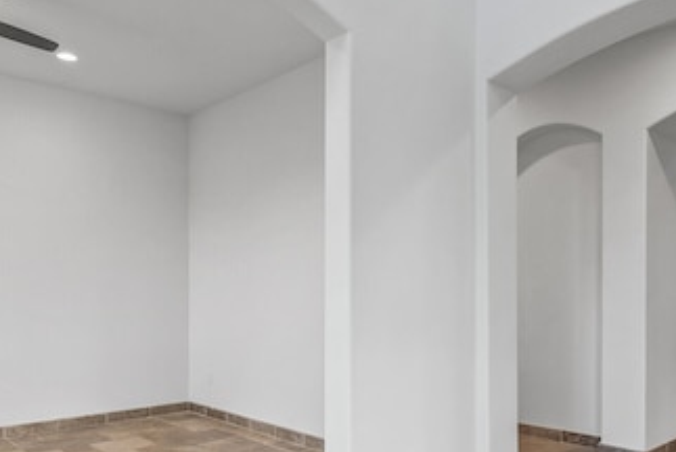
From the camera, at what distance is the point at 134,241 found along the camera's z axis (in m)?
6.13

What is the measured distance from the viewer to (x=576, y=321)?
15.5 ft

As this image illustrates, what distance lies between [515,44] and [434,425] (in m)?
2.10

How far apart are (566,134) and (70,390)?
16.2 feet

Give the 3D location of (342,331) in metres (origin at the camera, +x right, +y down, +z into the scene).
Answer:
(0.03, 0.50, 2.73)

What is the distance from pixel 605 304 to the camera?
14.1 ft

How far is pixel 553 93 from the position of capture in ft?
15.7

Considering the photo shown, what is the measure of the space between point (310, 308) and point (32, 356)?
2542mm

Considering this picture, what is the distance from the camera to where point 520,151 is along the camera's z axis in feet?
17.0

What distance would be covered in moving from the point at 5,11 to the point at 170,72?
1286mm

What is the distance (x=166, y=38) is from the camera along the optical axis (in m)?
4.67

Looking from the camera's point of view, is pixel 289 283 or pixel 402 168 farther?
pixel 289 283

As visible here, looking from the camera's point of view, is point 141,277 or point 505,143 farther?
point 141,277

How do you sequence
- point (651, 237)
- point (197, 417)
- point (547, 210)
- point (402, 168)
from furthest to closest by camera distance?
point (197, 417) → point (547, 210) → point (651, 237) → point (402, 168)

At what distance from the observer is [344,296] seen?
9.00 ft

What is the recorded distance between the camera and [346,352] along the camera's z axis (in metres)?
2.70

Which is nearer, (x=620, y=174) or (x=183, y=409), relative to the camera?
(x=620, y=174)

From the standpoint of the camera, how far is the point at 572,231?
15.9ft

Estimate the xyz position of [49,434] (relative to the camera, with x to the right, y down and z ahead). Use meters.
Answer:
(-2.50, 1.85, 5.35)

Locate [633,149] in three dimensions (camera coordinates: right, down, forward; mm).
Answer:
(2171, -552, 4267)

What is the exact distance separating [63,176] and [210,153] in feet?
4.33

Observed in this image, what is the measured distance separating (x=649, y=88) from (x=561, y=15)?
1.56 meters

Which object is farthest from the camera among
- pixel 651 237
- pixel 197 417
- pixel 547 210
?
pixel 197 417
